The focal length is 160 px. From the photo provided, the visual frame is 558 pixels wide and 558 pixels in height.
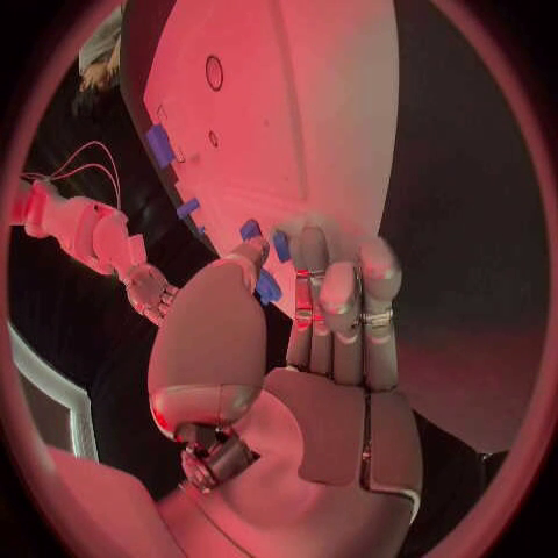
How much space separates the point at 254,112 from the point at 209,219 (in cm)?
20.3

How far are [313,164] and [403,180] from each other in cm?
5.2

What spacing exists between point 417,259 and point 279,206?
4.18 inches

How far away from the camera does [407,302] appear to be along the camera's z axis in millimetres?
98

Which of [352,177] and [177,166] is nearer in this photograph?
[352,177]

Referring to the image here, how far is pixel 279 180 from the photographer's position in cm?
10.3

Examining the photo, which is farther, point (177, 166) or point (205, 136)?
point (177, 166)

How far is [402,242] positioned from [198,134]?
19.7 centimetres

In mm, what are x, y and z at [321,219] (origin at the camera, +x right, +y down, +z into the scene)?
(30, -34, 106)

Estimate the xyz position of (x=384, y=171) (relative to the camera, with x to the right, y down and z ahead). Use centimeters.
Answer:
(5.2, -4.3, 6.1)

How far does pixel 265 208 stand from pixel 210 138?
0.078 meters

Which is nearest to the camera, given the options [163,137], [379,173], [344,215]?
[379,173]

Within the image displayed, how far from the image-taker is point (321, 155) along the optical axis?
0.253ft

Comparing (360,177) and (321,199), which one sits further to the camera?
(321,199)

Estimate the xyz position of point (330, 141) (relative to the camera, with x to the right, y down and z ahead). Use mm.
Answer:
(27, -58, 69)

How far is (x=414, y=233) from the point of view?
68 millimetres

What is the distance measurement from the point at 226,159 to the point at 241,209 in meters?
0.049

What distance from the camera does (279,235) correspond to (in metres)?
0.137

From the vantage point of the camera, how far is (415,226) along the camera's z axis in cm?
6.5

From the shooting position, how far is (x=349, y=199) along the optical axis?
0.084 metres

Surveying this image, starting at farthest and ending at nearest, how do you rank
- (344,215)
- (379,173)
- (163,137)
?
(163,137) > (344,215) > (379,173)

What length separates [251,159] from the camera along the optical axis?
4.13 inches

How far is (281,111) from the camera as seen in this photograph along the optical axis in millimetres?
68
